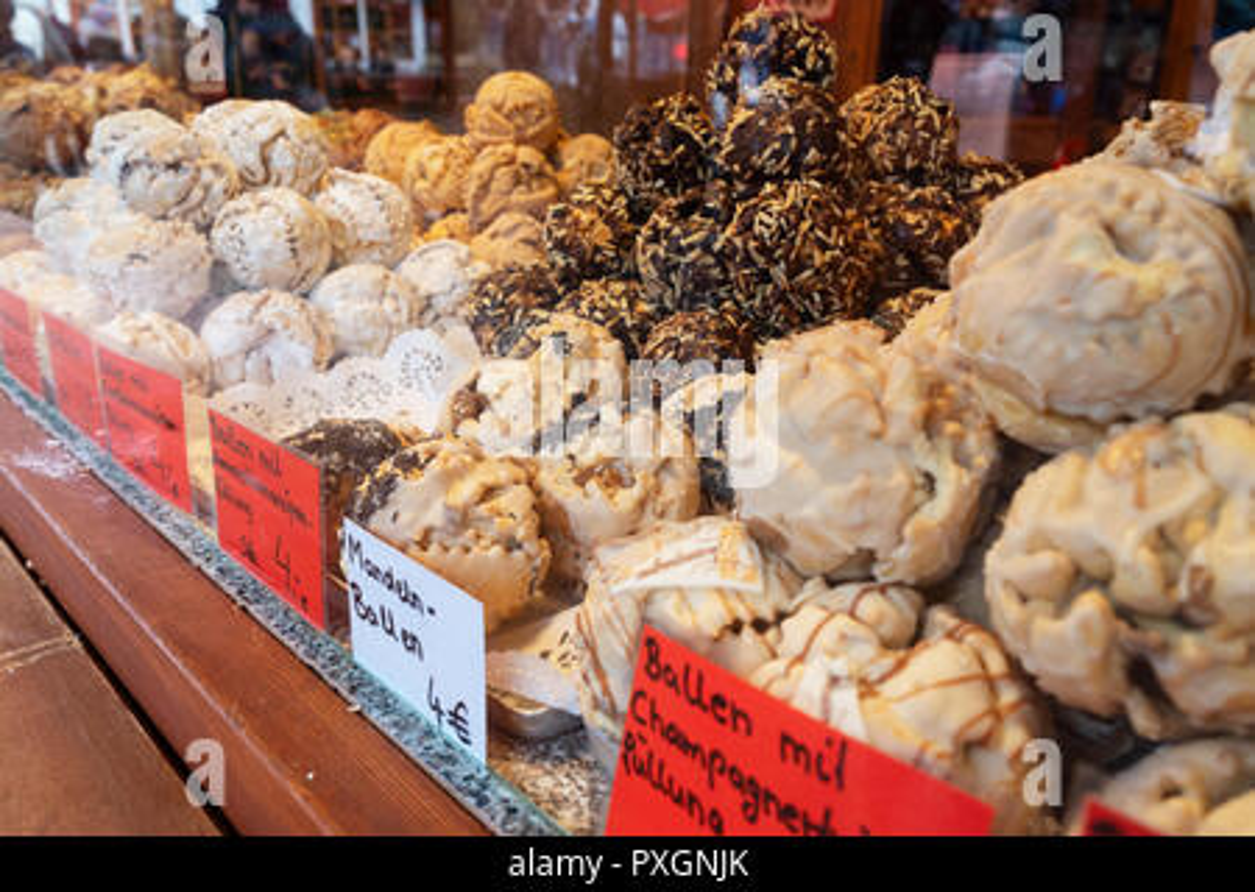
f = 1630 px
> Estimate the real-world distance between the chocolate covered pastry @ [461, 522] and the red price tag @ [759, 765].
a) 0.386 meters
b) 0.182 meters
b)
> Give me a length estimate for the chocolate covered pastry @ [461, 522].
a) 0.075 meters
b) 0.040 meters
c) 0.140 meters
a)
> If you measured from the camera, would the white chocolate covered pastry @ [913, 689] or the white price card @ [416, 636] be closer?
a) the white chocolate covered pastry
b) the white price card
a)
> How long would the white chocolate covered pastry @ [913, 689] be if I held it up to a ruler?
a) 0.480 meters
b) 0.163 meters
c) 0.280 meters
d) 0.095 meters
d)
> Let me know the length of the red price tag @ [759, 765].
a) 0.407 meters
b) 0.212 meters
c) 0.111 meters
c)
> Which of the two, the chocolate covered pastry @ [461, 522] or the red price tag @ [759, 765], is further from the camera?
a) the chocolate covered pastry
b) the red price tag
a)
